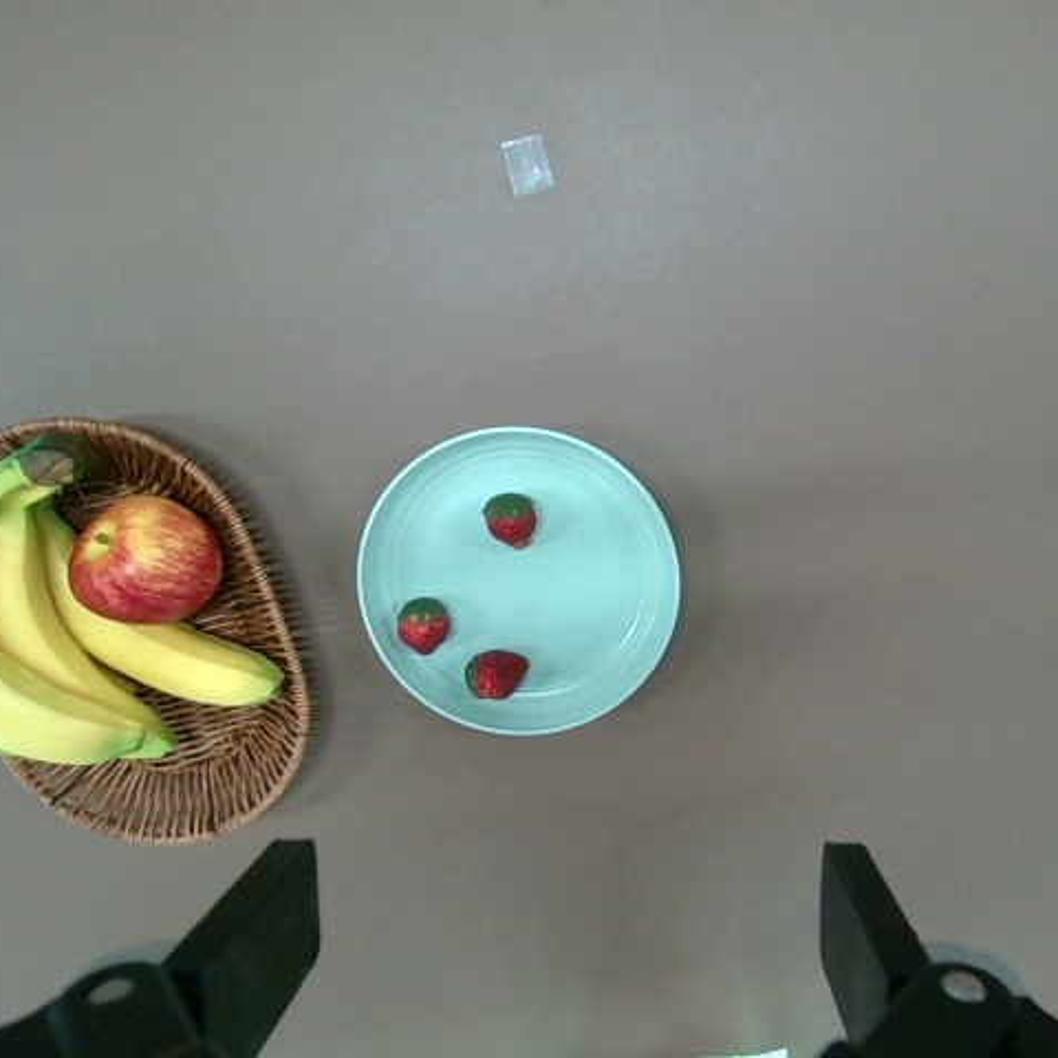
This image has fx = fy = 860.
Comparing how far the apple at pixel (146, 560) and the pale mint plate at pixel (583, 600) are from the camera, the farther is the pale mint plate.
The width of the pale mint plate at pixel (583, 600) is 19.7 centimeters.
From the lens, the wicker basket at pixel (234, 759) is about 56.1 centimeters away.
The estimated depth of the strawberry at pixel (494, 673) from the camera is 53.1 centimeters.
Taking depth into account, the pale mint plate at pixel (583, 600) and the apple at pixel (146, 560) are 25.1 centimeters apart.
